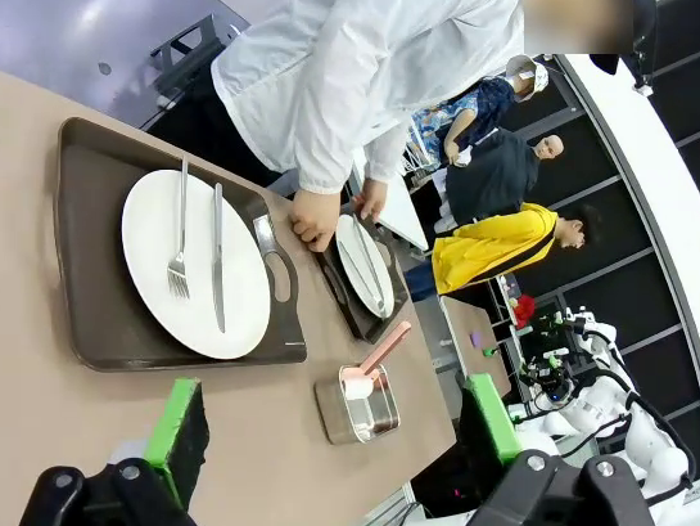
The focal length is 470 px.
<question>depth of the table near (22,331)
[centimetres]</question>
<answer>33.2 centimetres</answer>
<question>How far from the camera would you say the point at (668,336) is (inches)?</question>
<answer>127.2 inches</answer>
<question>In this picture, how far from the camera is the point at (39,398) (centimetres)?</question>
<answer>32.1 centimetres</answer>
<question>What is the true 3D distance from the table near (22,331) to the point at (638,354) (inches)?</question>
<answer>162.3 inches</answer>
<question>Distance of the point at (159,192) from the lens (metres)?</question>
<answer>0.537 metres</answer>
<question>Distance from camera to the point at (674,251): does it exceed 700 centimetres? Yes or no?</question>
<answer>no</answer>
